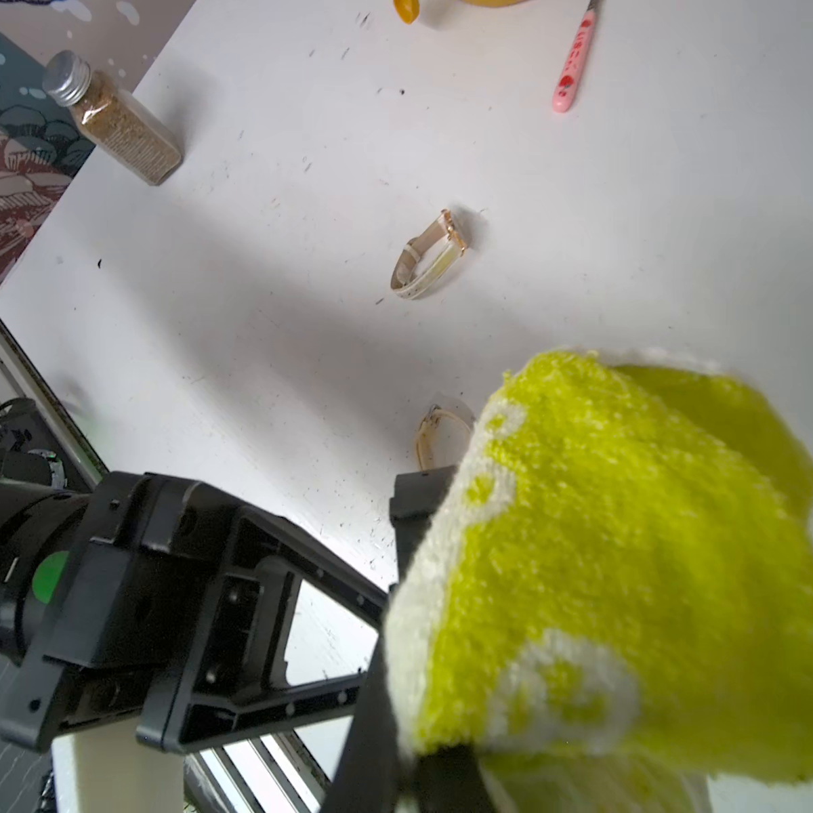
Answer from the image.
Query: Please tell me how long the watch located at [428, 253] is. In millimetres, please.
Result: 70
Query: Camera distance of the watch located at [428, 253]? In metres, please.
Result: 0.383
